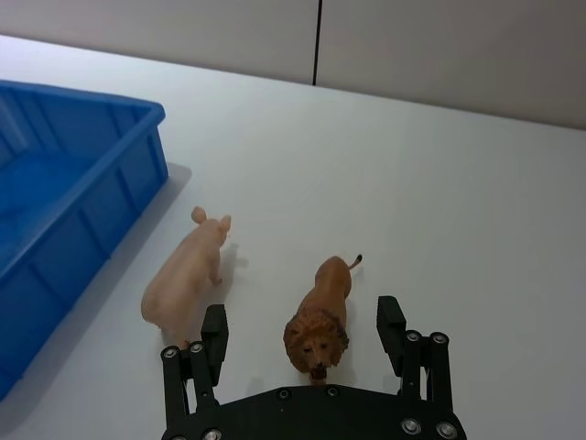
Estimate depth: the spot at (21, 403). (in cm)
20.4 centimetres.
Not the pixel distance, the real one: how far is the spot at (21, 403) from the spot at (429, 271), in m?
0.281 metres.
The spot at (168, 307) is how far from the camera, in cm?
20.0 centimetres.
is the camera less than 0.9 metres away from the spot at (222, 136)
Yes.
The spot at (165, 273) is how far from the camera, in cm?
21.4 centimetres.
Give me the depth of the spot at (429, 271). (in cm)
28.2 centimetres.
